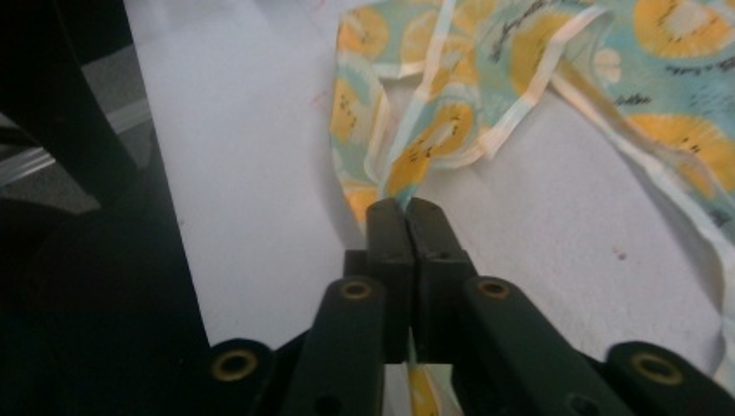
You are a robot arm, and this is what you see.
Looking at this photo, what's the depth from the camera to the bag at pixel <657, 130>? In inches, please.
6.3
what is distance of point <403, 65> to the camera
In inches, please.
7.3
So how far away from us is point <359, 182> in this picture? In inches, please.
5.4
